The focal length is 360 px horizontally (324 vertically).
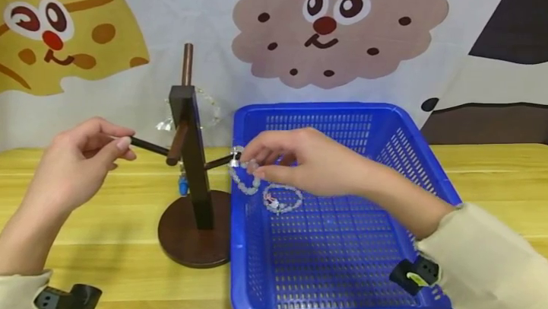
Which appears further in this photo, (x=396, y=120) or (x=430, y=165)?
(x=396, y=120)

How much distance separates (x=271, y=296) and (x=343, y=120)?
30.6cm

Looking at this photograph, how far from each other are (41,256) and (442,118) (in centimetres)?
68.1

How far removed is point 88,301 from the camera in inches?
12.35

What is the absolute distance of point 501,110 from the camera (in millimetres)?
671

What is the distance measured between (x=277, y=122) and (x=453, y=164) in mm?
334

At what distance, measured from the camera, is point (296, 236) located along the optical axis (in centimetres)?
49.6

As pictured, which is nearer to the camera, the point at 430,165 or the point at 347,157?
the point at 347,157

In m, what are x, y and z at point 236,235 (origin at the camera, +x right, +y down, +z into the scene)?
(-0.040, 0.094, 0.377)

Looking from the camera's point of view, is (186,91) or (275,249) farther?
(275,249)

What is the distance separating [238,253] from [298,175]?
0.117 m

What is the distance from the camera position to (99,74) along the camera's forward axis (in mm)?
465

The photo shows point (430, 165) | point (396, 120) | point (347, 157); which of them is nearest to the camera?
point (347, 157)

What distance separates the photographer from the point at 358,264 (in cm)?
47.2

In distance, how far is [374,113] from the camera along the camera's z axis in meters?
0.569

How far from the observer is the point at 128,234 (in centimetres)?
49.1

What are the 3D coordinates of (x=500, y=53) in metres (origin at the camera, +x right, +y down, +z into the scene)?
(0.305, -0.150, 0.482)

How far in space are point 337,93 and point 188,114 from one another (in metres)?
0.293

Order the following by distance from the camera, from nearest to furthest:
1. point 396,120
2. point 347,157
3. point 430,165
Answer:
point 347,157 → point 430,165 → point 396,120

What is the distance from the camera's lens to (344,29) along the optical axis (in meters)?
0.455

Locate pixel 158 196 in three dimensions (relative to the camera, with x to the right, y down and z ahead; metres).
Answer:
(-0.178, 0.070, 0.544)

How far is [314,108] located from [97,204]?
0.366 meters

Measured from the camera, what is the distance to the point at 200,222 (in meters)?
0.466
